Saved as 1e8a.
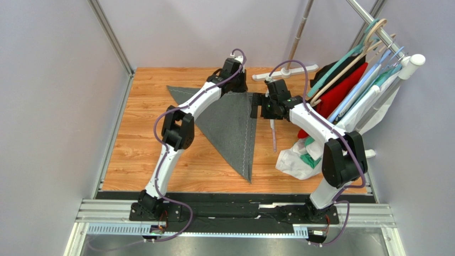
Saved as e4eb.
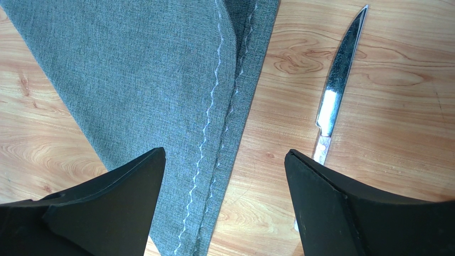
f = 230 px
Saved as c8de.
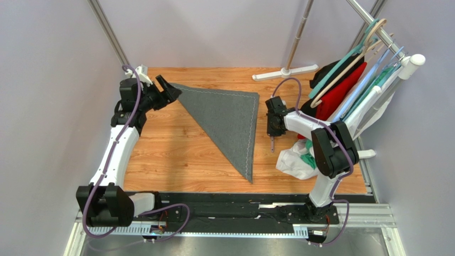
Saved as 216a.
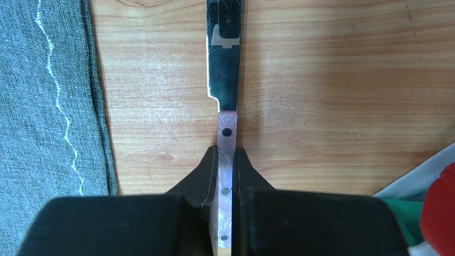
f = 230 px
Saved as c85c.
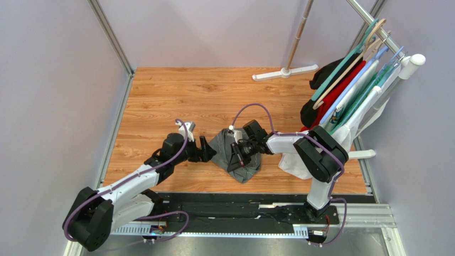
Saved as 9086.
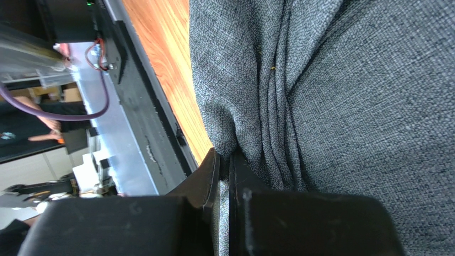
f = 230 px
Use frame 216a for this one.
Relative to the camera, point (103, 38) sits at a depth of 0.12 m.
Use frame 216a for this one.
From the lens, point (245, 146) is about 0.15 m away.
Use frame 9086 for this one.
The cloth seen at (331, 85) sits 0.10 m from the camera.
